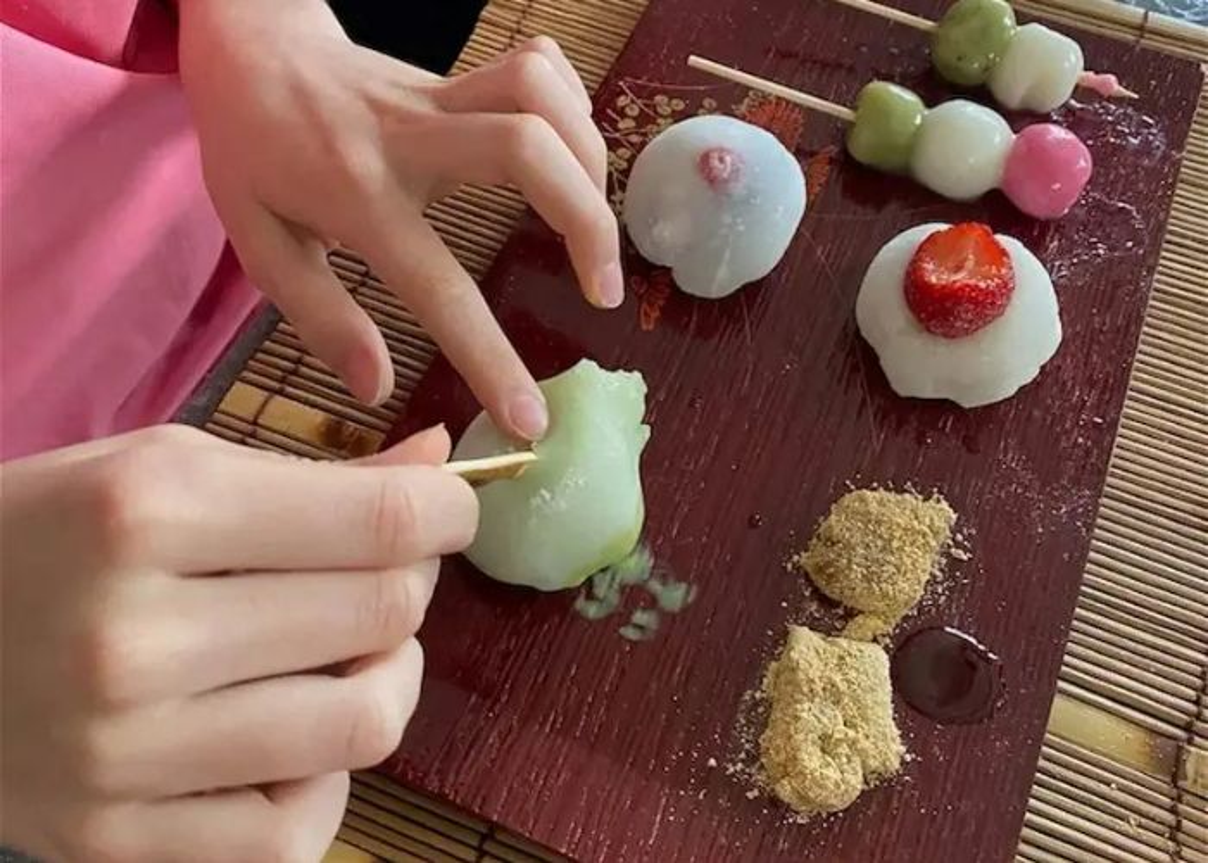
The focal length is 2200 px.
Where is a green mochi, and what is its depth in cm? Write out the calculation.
Location: (565, 484)
Endpoints: (515, 584), (622, 371)
Size in the image = √((622 - 515)² + (584 - 371)²) = 238 px
Actual size ≈ 6.3 cm
Depth = focal length × actual size / size in the image = 2200 × 6.3 / 238 = 58.2 cm
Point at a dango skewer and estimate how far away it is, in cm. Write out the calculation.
Location: (948, 142)
Endpoints: (689, 62), (1086, 183)
Size in the image = √((1086 - 689)² + (183 - 62)²) = 415 px
Actual size ≈ 12.8 cm
Depth = focal length × actual size / size in the image = 2200 × 12.8 / 415 = 67.9 cm
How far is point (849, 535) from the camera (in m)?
0.602
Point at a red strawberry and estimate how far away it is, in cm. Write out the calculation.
Location: (960, 280)
Endpoints: (927, 330), (991, 232)
Size in the image = √((991 - 927)² + (330 - 232)²) = 117 px
Actual size ≈ 3.4 cm
Depth = focal length × actual size / size in the image = 2200 × 3.4 / 117 = 63.9 cm
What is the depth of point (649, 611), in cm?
59.6
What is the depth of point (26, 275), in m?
0.575
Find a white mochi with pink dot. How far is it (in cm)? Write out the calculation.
Location: (715, 204)
Endpoints: (630, 239), (799, 164)
Size in the image = √((799 - 630)² + (239 - 164)²) = 185 px
Actual size ≈ 5.4 cm
Depth = focal length × actual size / size in the image = 2200 × 5.4 / 185 = 64.2 cm
